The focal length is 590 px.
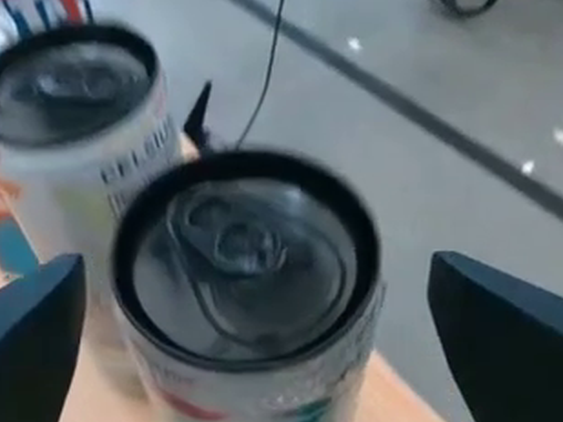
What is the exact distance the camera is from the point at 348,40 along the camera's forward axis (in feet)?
6.91

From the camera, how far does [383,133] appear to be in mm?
1800

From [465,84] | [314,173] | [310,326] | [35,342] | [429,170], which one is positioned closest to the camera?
[35,342]

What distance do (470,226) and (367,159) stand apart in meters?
0.34

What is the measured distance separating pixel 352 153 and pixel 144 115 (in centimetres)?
161.9

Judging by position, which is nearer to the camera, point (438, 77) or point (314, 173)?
point (314, 173)

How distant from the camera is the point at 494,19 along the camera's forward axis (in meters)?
2.18

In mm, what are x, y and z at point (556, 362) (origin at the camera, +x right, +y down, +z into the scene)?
(34, 19, 79)

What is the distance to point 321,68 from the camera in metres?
2.01

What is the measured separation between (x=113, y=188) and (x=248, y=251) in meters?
0.05

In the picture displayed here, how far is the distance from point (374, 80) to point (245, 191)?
190.1 cm

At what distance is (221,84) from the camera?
1946 mm

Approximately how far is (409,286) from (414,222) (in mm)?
202

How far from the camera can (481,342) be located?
0.10 metres

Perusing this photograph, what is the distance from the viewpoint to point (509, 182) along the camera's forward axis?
1680 mm

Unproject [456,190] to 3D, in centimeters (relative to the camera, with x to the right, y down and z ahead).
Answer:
(46.4, -6.0, 165.7)

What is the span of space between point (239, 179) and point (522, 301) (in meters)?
0.07

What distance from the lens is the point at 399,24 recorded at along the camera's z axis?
2166 millimetres

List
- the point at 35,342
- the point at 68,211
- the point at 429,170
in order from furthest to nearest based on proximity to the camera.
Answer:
1. the point at 429,170
2. the point at 68,211
3. the point at 35,342

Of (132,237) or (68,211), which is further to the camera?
(68,211)

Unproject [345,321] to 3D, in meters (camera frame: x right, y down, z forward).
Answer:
(0.012, 0.021, 0.115)

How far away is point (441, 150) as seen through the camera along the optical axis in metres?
1.75

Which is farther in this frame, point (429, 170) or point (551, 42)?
point (551, 42)
